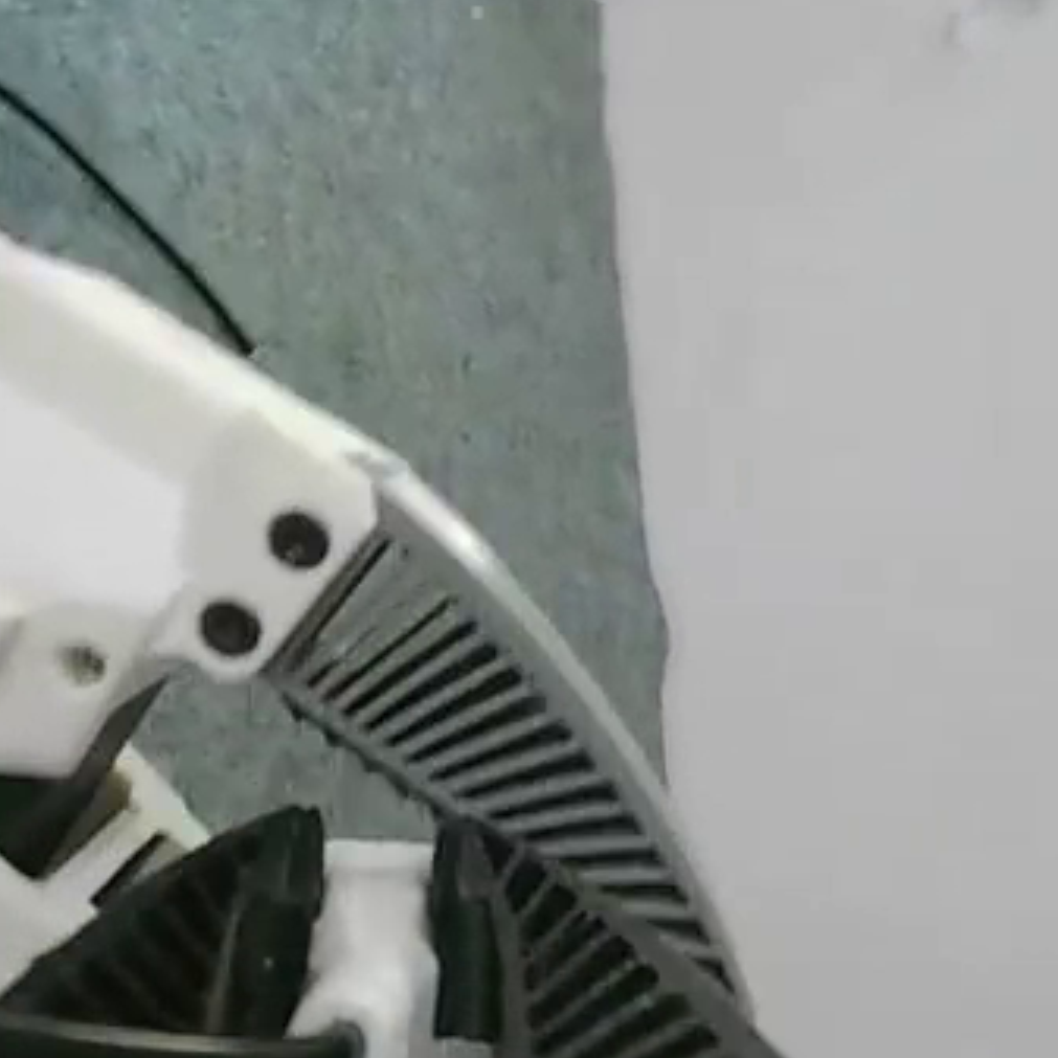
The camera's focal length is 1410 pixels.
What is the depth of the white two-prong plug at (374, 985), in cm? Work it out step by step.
Real size ≈ 1.1 cm
Endpoints: (306, 990), (438, 982)
Apparent size = sqrt((438 - 306)^2 + (990 - 982)^2) = 132 px
Distance from the camera = focal length * real size / apparent size = 1410 * 1.1 / 132 = 11.8 cm
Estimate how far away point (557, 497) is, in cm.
60.9
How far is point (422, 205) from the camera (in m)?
0.595
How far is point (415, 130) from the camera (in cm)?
60.6
